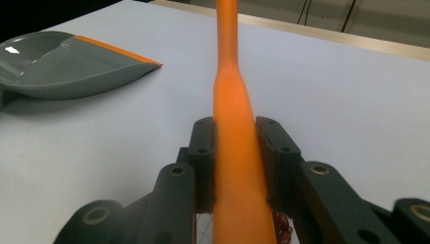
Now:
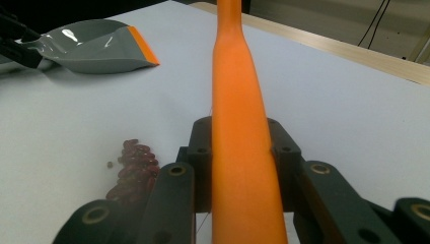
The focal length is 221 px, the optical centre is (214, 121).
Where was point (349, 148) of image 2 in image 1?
[414, 128]
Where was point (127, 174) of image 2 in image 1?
hidden
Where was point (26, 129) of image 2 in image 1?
[32, 197]
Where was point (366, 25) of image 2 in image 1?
[297, 13]
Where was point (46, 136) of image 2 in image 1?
[73, 199]
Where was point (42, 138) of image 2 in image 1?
[68, 204]
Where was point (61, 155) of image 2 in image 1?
hidden
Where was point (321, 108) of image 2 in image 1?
[362, 94]
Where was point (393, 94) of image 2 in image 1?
[406, 70]
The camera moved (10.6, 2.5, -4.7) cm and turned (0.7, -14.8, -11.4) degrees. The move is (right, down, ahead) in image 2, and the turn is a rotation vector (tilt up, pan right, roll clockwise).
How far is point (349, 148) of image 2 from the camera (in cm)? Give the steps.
Same point in image 1: (414, 128)
Lens distortion: small
Without the rotation = (414, 128) rotated by (-0.7, 14.8, 11.4) degrees = (545, 194)
Shift in x = 545 - 349 = 196 px
Pixels from centre = 545 - 214 = 331 px
Depth = (focal length * move right - pixels from centre * move ahead) / shift = (221 * 10.6 - 331 * (-4.7)) / 196 = (2342.6 - (-1555.7)) / 196 = 3898.3 / 196 = 19.9 cm
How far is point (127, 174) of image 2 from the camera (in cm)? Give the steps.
Same point in image 1: hidden, so can't triangulate
Depth: about 18.3 cm
